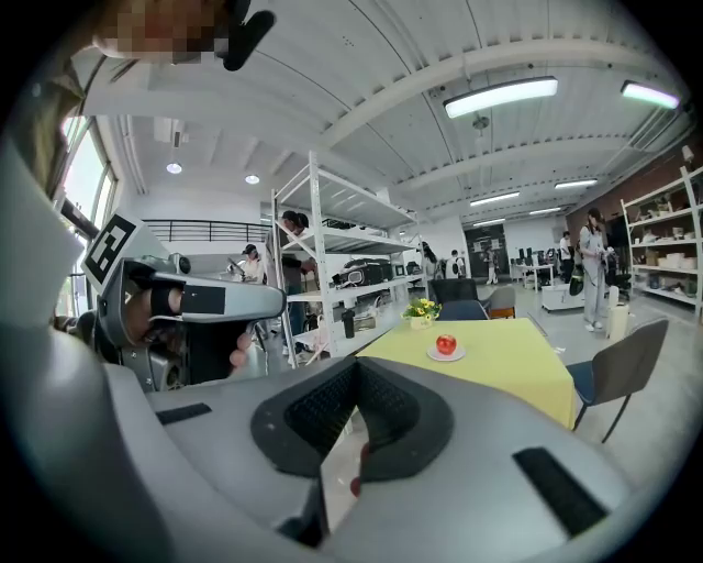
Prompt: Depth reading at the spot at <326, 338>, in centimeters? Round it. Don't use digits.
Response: One hundred seventeen centimetres.

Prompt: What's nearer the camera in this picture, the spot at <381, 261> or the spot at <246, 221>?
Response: The spot at <381, 261>.

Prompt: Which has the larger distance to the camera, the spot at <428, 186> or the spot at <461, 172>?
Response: The spot at <428, 186>.

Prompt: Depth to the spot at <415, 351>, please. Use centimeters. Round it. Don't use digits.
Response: Sixty-nine centimetres.

